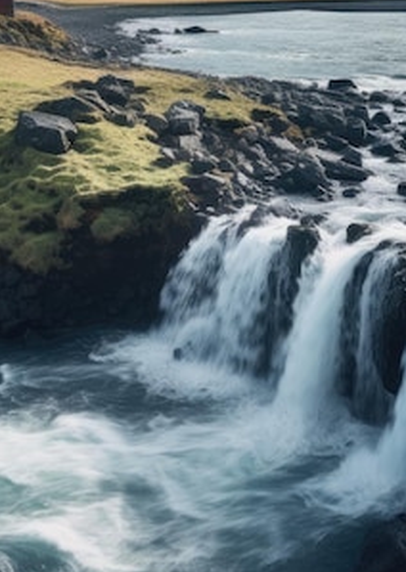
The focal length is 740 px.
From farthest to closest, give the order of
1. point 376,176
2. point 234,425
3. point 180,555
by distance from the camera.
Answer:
point 376,176 > point 234,425 > point 180,555

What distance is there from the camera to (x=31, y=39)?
74859 millimetres

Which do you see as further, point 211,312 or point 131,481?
point 211,312

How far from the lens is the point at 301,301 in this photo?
2533 cm

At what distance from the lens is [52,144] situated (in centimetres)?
3246

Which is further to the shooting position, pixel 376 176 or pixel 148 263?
pixel 376 176

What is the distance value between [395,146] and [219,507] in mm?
29159

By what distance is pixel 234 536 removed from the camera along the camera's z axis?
19340 mm

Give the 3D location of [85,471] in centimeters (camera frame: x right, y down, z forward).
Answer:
(-329, 509, 2158)

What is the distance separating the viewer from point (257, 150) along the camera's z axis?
38465 millimetres

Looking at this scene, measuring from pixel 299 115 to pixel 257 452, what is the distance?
27.9 m

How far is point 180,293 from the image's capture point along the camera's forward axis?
28.6 m

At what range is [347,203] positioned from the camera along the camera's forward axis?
3444 centimetres

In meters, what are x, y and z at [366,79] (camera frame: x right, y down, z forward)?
(15.14, -19.08, 66.95)

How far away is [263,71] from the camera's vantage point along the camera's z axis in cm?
7100

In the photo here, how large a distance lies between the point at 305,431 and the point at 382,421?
2314mm

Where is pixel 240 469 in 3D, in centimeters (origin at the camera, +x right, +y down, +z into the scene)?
(104, 507, 2182)

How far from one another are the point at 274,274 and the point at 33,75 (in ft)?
98.6

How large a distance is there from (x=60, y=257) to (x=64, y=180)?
11.8 ft

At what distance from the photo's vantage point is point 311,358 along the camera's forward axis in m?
24.5

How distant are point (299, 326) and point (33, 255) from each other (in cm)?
1042

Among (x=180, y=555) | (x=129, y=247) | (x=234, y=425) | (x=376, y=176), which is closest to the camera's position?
(x=180, y=555)

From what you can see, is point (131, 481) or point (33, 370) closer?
point (131, 481)
